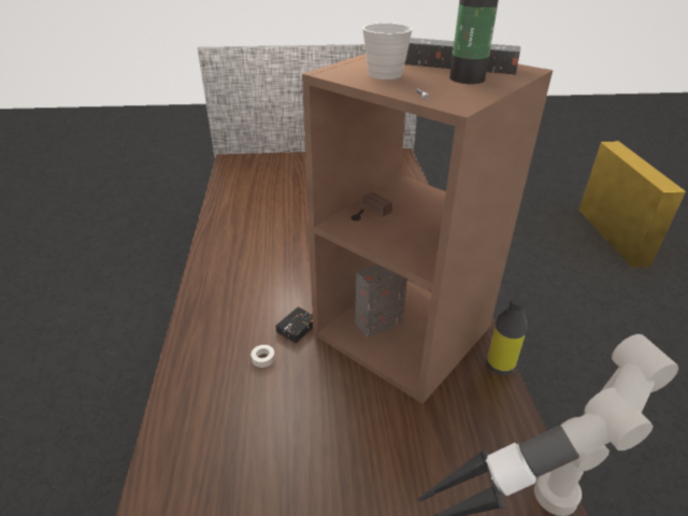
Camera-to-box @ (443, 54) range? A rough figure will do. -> Close to 35 inches.
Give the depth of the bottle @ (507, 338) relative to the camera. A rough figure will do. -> Depth: 42 inches.
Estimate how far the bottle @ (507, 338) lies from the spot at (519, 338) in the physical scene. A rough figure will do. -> Roughly 1 inch in a straight line.
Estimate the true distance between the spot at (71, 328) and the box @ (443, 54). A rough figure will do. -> They're about 95 inches apart.
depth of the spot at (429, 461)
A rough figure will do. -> 38 inches, roughly.
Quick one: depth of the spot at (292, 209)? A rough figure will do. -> About 68 inches from the camera.
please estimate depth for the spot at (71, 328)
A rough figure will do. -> About 101 inches from the camera.
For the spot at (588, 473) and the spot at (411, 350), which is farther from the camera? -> That's the spot at (588, 473).
